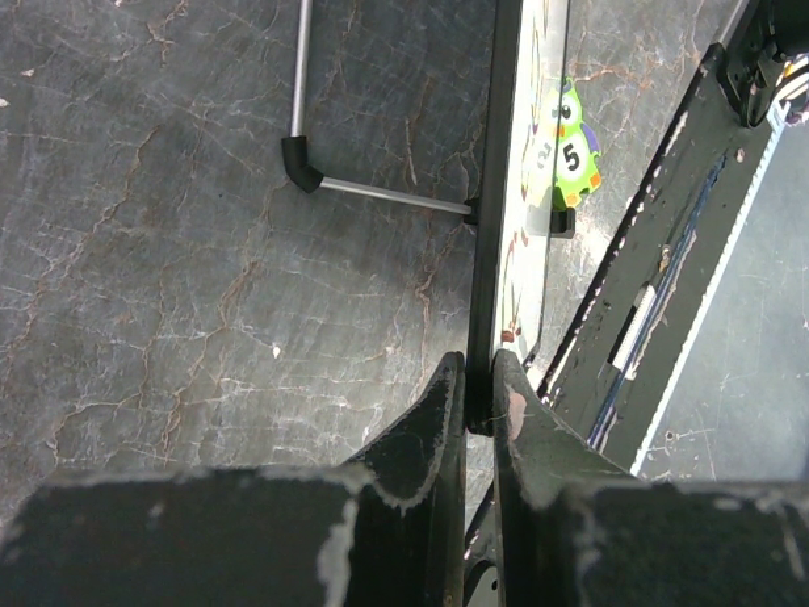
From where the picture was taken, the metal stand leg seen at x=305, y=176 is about 0.26m away.
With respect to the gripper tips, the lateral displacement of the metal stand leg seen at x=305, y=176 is 0.08m to the left.
